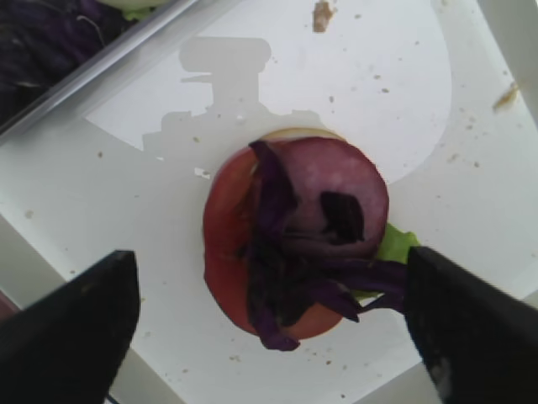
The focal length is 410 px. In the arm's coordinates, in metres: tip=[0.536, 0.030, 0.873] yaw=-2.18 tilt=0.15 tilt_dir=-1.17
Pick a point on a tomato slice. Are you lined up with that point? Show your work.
Tomato slice: pixel (224, 252)
Where the gripper would land: (265, 237)
Offset right in the image ≈ -0.016 m
Offset up in the image ≈ -0.016 m
Image right, in the arm's axes = (cos(yaw), sin(yaw)) = (cos(-2.18), sin(-2.18)) = (-0.572, -0.820)
Image up, in the arm's axes = (-sin(yaw), cos(yaw)) = (0.820, -0.572)
Move = offset right · image right + offset up · image up = -0.016 · (-0.572, -0.820) + (-0.016) · (0.820, -0.572) = (-0.004, 0.022) m
Target = tip + move = (0.536, 0.030) + (-0.004, 0.022) = (0.532, 0.052) m
Length of the move = √((-0.004)² + 0.022²) = 0.022 m
Lined up (within 0.02 m)? 0.022 ≥ 0.02, so no
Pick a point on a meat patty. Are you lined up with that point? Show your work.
Meat patty: pixel (336, 182)
Where the gripper would land: (265, 237)
Offset right in the image ≈ 0.029 m
Offset up in the image ≈ 0.018 m
Image right, in the arm's axes = (cos(yaw), sin(yaw)) = (cos(-2.18), sin(-2.18)) = (-0.572, -0.820)
Image up, in the arm's axes = (-sin(yaw), cos(yaw)) = (0.820, -0.572)
Move = offset right · image right + offset up · image up = 0.029 · (-0.572, -0.820) + 0.018 · (0.820, -0.572) = (-0.002, -0.034) m
Target = tip + move = (0.536, 0.030) + (-0.002, -0.034) = (0.534, -0.004) m
Length of the move = √((-0.002)² + (-0.034)²) = 0.034 m
Lined up (within 0.02 m)? 0.034 ≥ 0.02, so no
